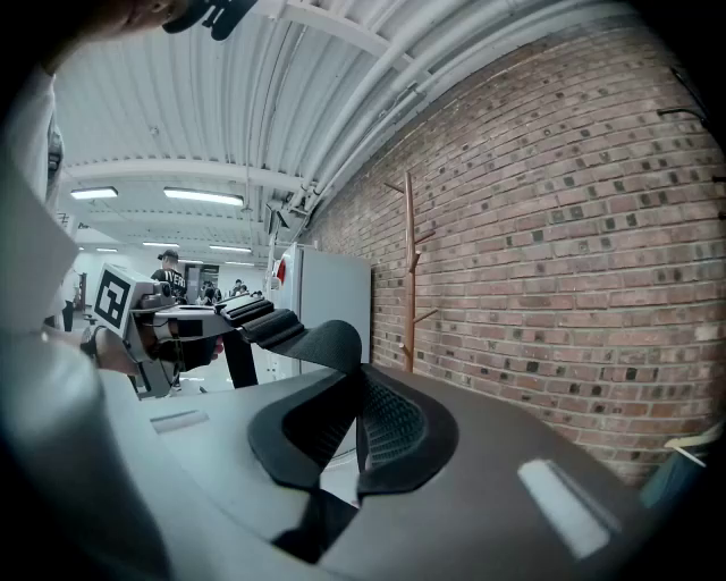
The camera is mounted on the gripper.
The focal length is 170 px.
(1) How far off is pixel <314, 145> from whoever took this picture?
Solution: 157.6 cm, roughly.
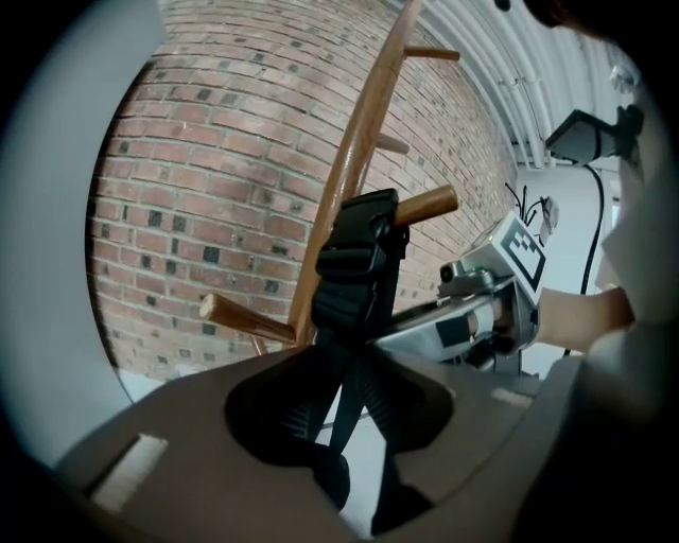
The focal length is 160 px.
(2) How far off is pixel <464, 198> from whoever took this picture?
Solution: 66.7 cm, roughly.
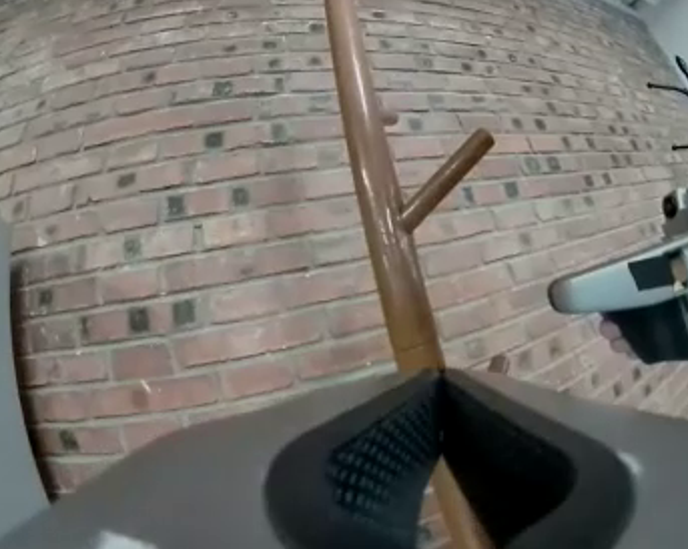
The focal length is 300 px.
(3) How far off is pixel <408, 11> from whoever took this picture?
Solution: 61.3 cm, roughly.
